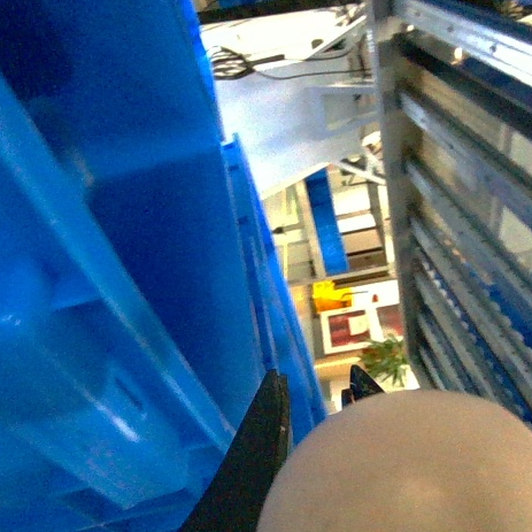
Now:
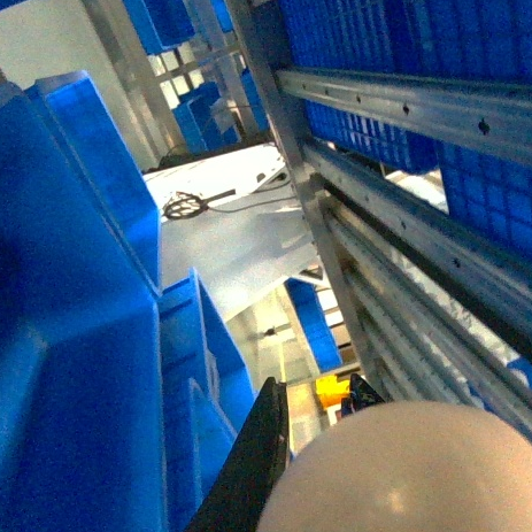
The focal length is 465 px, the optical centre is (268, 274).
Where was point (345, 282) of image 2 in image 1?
[402, 170]
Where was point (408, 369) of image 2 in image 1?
[465, 270]
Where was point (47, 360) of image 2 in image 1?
[94, 196]
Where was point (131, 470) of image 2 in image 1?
[219, 320]
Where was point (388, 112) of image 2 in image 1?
out of view
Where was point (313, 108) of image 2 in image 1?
out of view
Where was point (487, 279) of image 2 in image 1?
out of view
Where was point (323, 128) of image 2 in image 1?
out of view
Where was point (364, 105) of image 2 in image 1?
out of view
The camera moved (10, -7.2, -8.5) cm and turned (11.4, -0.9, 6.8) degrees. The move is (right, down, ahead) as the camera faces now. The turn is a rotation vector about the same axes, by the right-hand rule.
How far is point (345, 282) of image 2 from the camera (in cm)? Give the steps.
In image 1: (402, 170)
Lens distortion: small
Corrected for the turn = (402, 170) rotated by (-11.4, 0.9, -6.8) degrees = (399, 249)
Disparity in x = 399 - 345 = 54 px
Pixels from centre = 399 - 268 = 131 px
Depth = (focal length * move right - pixels from centre * move ahead) / disparity = (465 * 10 - 131 * (-8.5)) / 54 = (4650 - (-1113.5)) / 54 = 5763.5 / 54 = 106.7 cm
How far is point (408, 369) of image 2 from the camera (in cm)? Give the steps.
In image 1: (465, 270)
Lens distortion: small
Corrected for the turn = (465, 270) rotated by (-11.4, 0.9, -6.8) degrees = (480, 339)
Disparity in x = 480 - 408 = 72 px
Pixels from centre = 480 - 268 = 212 px
Depth = (focal length * move right - pixels from centre * move ahead) / disparity = (465 * 10 - 212 * (-8.5)) / 72 = (4650 - (-1802)) / 72 = 6452 / 72 = 89.6 cm
